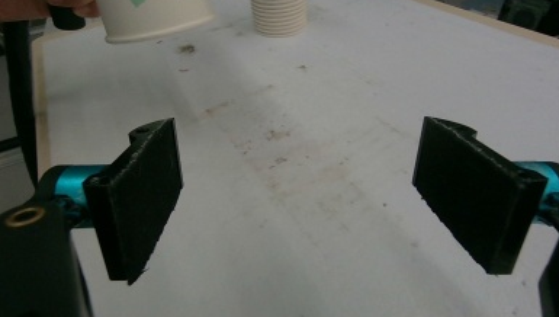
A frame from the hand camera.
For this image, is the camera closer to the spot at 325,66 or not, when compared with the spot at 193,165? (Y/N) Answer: N
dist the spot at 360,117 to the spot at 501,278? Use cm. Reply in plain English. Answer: About 16 centimeters.
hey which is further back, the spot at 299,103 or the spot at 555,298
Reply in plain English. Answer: The spot at 299,103 lies farther out.
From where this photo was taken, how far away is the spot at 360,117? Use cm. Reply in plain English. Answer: Somewhere near 28 centimeters.
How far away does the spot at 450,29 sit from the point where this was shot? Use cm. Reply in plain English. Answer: Maybe 39 centimeters.
